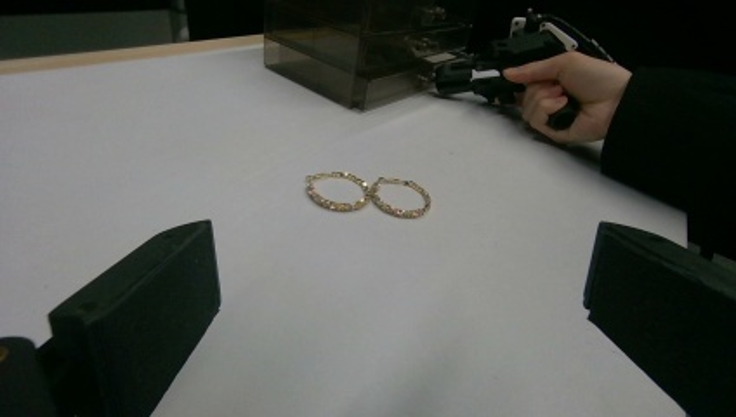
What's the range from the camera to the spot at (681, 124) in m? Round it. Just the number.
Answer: 0.31
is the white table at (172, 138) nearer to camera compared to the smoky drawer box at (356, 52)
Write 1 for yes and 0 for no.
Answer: 1
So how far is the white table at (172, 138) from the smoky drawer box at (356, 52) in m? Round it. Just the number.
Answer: 0.17
